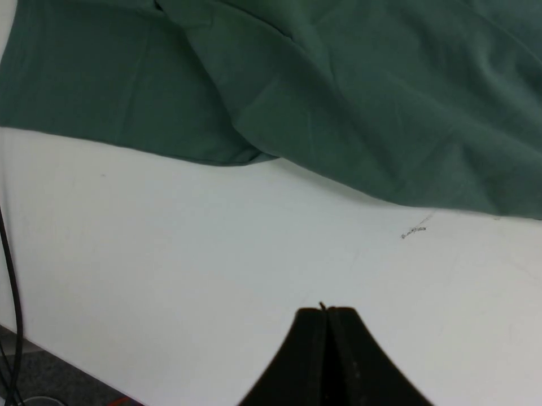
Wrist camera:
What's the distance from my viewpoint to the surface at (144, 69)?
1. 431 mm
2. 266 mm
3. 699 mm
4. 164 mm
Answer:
1. 431 mm
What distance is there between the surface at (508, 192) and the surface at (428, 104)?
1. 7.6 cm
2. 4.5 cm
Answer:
1. 7.6 cm
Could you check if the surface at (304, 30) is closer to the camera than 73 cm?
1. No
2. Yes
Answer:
2. Yes
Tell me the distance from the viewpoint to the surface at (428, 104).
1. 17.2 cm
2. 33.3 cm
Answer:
2. 33.3 cm
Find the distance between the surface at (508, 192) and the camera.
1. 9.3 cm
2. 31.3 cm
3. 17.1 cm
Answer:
2. 31.3 cm
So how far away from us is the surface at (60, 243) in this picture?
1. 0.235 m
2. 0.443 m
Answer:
2. 0.443 m
